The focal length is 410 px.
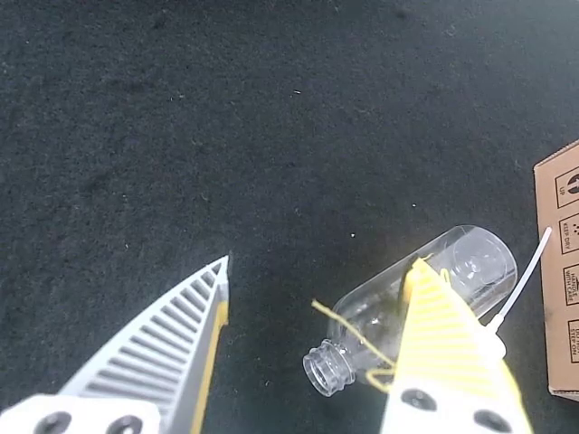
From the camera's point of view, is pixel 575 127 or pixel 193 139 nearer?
pixel 193 139

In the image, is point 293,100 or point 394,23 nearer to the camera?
point 293,100

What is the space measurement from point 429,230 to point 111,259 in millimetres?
166

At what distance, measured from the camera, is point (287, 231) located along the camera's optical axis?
0.207m

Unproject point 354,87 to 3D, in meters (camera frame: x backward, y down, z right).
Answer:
(-0.260, -0.079, 0.047)

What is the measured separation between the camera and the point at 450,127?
26.9 centimetres

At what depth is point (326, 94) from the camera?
0.825 ft

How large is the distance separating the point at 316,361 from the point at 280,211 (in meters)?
0.077

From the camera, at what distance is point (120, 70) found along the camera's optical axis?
218mm

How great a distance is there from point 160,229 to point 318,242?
0.078m

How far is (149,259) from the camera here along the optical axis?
0.183 m

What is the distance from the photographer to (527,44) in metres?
0.329

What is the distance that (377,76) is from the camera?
0.885 ft

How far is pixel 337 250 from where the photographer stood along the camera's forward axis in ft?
0.692

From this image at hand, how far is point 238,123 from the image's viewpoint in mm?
225

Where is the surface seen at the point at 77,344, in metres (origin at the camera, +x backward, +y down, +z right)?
(-0.163, 0.052, -0.080)

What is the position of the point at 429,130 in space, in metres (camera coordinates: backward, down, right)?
(-0.263, -0.052, 0.095)

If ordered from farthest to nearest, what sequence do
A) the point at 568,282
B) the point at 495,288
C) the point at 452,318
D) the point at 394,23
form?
the point at 394,23 → the point at 568,282 → the point at 495,288 → the point at 452,318

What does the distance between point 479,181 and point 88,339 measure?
0.761ft

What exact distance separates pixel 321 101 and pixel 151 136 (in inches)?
4.03

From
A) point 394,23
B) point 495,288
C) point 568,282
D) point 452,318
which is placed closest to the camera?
point 452,318

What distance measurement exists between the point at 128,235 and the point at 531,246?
22.8 centimetres

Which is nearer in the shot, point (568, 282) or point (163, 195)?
point (163, 195)
